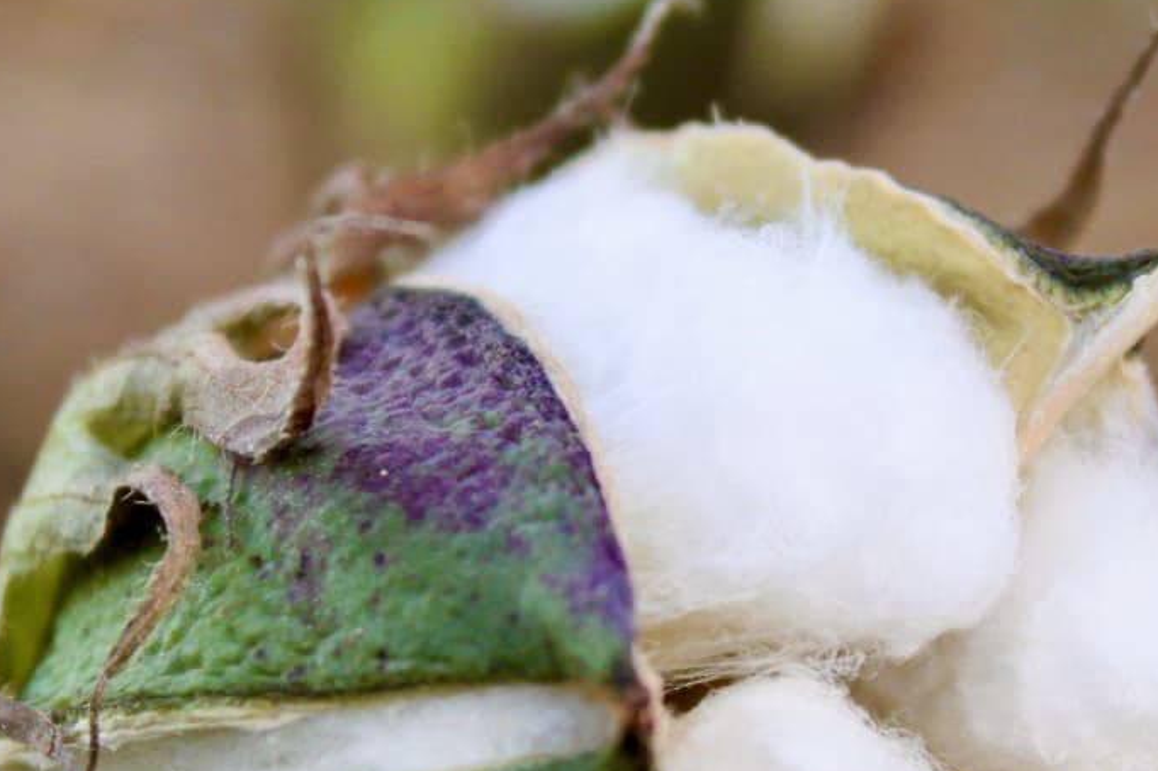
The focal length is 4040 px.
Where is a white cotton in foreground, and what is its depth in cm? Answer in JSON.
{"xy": [763, 420], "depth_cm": 12.6}
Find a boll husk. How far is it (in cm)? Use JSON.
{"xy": [632, 700], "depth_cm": 11.9}
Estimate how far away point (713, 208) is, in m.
0.14
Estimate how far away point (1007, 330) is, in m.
0.13
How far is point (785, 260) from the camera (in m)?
0.13
